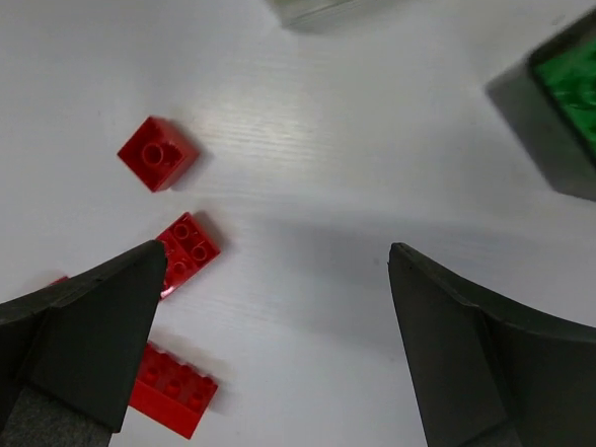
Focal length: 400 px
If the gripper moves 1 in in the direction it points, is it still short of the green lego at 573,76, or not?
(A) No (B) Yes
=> B
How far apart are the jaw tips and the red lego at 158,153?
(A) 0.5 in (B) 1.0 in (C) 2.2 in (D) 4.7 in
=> D
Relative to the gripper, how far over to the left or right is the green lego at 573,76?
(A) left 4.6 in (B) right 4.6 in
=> B
